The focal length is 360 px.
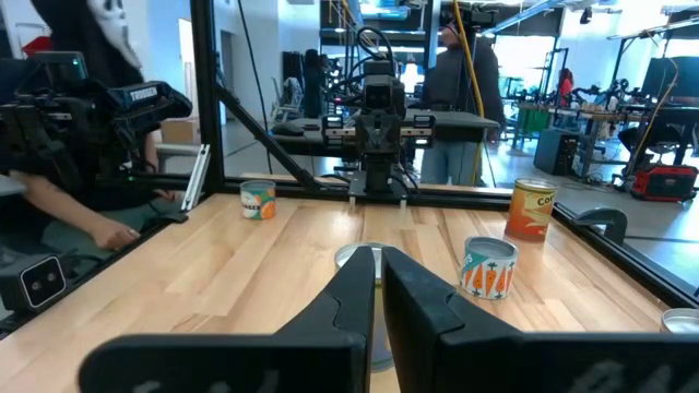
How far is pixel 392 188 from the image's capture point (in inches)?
30.46

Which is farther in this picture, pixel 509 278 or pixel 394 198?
pixel 394 198

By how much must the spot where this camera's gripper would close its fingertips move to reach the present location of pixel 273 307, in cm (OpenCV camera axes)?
(-9.5, 10.4, 29.3)

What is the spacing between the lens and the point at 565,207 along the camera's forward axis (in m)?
0.728

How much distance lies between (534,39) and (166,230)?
5335 mm

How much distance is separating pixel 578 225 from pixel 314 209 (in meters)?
0.494

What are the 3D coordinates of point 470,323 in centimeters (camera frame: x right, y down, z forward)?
(2.1, 2.1, 6.1)

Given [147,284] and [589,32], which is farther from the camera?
[589,32]

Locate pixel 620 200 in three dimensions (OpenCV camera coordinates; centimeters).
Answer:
(306.4, 1.3, 393.5)

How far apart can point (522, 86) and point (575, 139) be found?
3.207 feet

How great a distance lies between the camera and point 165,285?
17.04 inches

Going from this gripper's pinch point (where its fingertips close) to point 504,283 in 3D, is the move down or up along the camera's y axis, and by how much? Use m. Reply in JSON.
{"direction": "down", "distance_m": 0.084}

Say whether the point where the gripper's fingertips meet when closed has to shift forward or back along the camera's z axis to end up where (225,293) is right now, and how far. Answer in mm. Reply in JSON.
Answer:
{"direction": "forward", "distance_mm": 314}

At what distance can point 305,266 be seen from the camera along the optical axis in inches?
19.36

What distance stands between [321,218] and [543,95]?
16.200 feet

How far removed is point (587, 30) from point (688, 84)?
1304mm

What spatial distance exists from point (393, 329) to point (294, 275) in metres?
0.396

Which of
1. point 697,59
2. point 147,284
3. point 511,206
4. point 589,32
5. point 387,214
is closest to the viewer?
point 147,284

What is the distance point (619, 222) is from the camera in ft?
2.099

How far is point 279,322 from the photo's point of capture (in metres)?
0.375

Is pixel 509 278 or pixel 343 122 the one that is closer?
pixel 509 278

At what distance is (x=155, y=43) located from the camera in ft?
14.336

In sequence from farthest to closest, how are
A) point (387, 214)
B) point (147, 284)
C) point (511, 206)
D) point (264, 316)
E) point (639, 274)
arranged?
point (387, 214) > point (511, 206) > point (639, 274) > point (147, 284) > point (264, 316)

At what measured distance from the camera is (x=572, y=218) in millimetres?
664

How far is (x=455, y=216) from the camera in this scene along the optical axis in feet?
2.317

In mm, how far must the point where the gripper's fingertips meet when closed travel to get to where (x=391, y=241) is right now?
480

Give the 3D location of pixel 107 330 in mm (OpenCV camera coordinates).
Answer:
(-241, 132, 352)
